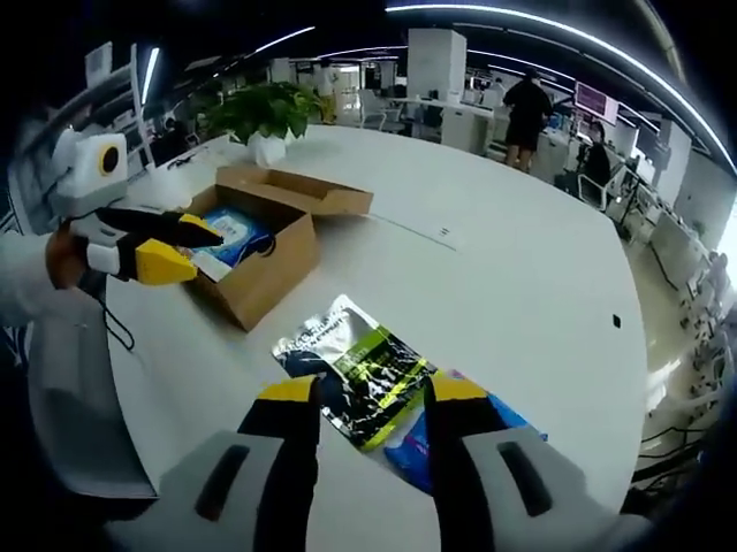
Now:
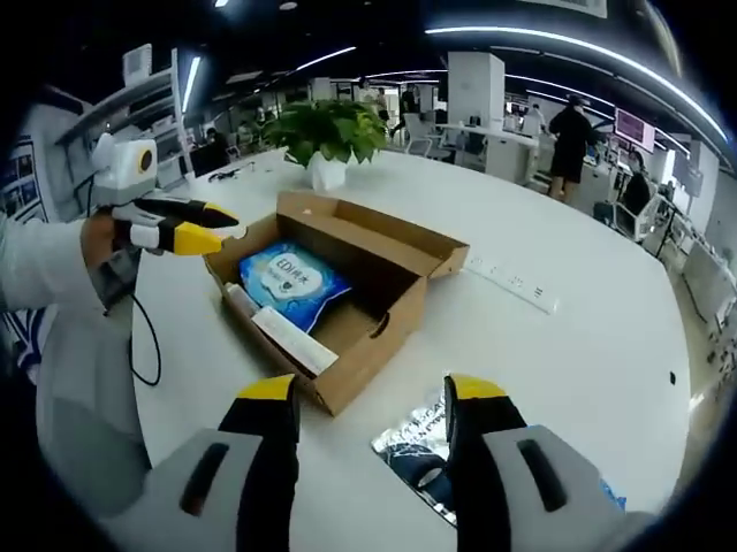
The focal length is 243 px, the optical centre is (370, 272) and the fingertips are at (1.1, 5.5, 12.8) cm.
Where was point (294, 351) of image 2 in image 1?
[213, 274]
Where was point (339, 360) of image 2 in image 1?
[234, 270]
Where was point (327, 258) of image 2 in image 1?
[255, 216]
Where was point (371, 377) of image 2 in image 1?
[278, 300]
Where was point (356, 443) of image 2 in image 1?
[260, 351]
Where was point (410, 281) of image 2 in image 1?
[298, 217]
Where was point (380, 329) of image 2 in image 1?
[270, 251]
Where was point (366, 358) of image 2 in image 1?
[260, 275]
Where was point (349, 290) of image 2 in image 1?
[266, 236]
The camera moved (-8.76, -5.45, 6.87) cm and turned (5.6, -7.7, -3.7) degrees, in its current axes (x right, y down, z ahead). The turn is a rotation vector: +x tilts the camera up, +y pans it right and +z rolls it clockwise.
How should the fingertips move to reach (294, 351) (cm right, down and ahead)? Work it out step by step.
Match in image 1: (213, 274)
Lens distortion: too large to triangulate
Estimated depth ≈ 20.9 cm
Right of the camera ≈ -7.0 cm
Down from the camera ≈ 7.3 cm
Offset = (right, down, depth) - fingertips = (-7.0, 7.3, 20.9) - (1.1, 5.5, 12.8) = (-8.1, 1.8, 8.1) cm
Between the fingers? no
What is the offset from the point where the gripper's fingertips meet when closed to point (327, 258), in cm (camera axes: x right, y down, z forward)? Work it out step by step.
Match in image 1: (255, 216)
Lens distortion: too large to triangulate
Estimated depth ≈ 35.0 cm
Right of the camera = (x - centre x) · depth / focal length = (327 - 370) · 35.0 / 243 = -6.2 cm
Down from the camera = (y - centre y) · depth / focal length = (258 - 272) · 35.0 / 243 = -2.0 cm
Offset = (right, down, depth) - fingertips = (-6.2, -2.0, 35.0) - (1.1, 5.5, 12.8) = (-7.3, -7.5, 22.2) cm
Between the fingers? no
